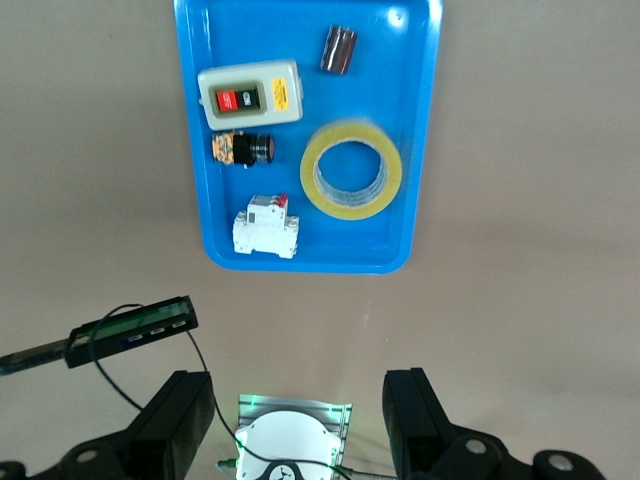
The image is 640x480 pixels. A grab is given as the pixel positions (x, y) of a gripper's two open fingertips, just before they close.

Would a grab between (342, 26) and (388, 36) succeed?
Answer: No

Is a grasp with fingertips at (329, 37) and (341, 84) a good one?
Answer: No

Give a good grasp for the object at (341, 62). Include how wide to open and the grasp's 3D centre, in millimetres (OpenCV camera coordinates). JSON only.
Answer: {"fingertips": [[315, 43], [361, 57]], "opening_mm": 51, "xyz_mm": [16, -206, 411]}

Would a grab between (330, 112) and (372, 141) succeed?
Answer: No

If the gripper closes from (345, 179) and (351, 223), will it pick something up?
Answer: Yes

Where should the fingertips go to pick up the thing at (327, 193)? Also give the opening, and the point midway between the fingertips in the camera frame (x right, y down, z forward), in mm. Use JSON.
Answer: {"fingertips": [[294, 176], [329, 170]], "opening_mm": 42, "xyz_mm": [-13, -83, 458]}

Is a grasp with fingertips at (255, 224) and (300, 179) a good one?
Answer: No

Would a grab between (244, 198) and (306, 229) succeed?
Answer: Yes

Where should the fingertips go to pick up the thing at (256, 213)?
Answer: [[235, 205], [303, 225]]

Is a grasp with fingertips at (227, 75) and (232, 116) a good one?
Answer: No

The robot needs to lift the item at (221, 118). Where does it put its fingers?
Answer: [[248, 52], [261, 131]]

